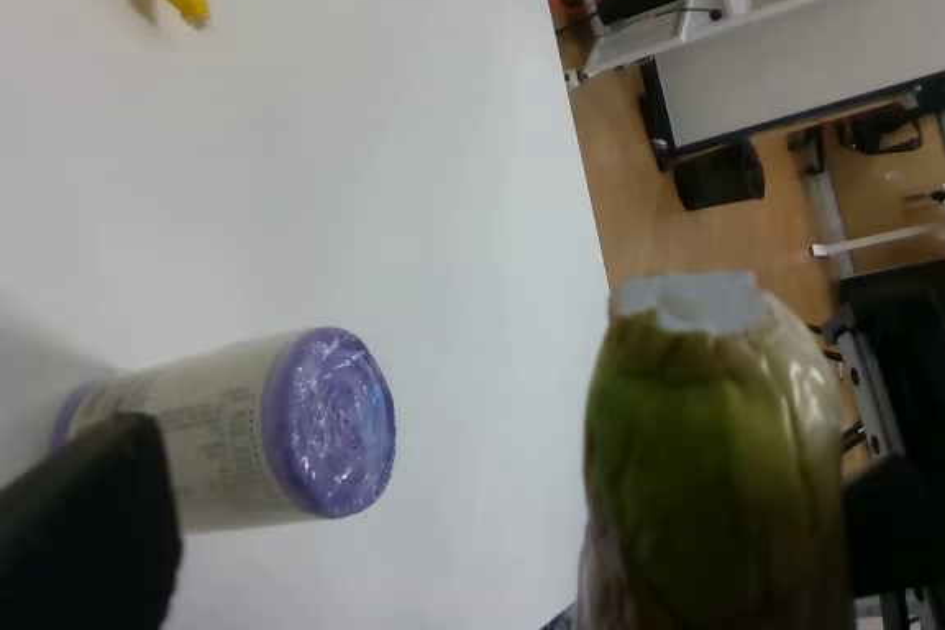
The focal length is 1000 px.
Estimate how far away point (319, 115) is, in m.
0.572
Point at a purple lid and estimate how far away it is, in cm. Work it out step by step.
Position in the image: (325, 396)
Edges: (328, 328), (328, 515)
Apparent size = 515 - 328 = 187 px
True size ~ 6.2 cm
Distance from the camera = focal length * true size / apparent size = 1000 * 6.2 / 187 = 33.2 cm
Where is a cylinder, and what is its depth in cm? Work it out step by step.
Position in the image: (279, 429)
Edges: (211, 353), (243, 526)
Apparent size = sqrt((243 - 211)**2 + (526 - 353)**2) = 176 px
True size ~ 6.1 cm
Distance from the camera = focal length * true size / apparent size = 1000 * 6.1 / 176 = 34.7 cm
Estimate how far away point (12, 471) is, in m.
0.357
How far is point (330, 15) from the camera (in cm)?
60.6
